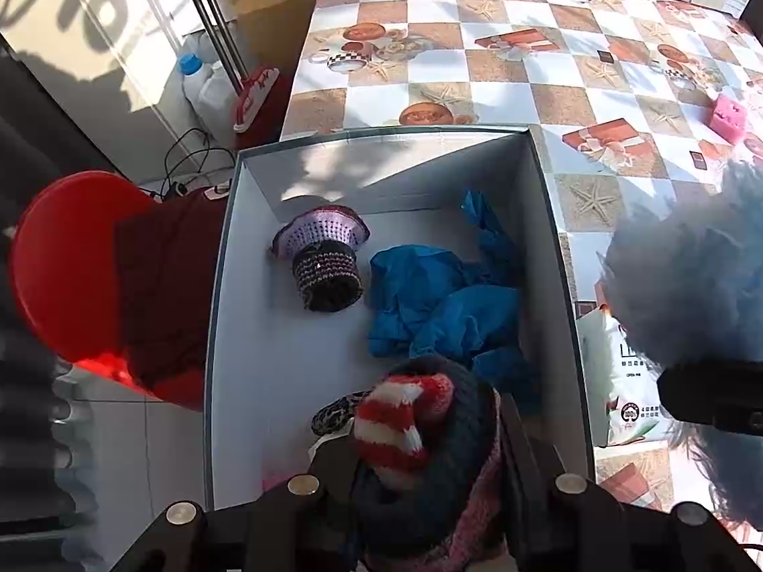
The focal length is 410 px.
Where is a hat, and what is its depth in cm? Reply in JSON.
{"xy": [320, 241], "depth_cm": 28.1}
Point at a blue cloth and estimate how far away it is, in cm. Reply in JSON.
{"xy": [450, 289], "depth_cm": 28.5}
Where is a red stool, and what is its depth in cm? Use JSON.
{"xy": [82, 313], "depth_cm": 47.0}
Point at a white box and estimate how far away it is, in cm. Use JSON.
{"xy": [279, 361], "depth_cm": 29.7}
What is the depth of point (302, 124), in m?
0.376
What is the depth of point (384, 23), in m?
0.432
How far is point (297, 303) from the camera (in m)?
0.312
